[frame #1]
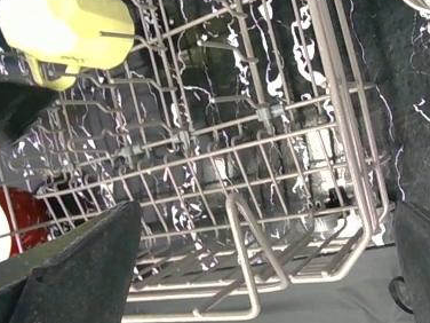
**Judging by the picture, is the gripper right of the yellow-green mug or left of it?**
Right

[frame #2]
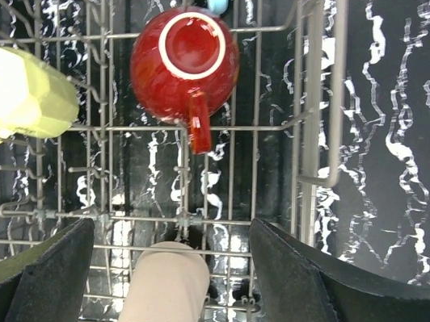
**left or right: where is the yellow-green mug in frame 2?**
Left

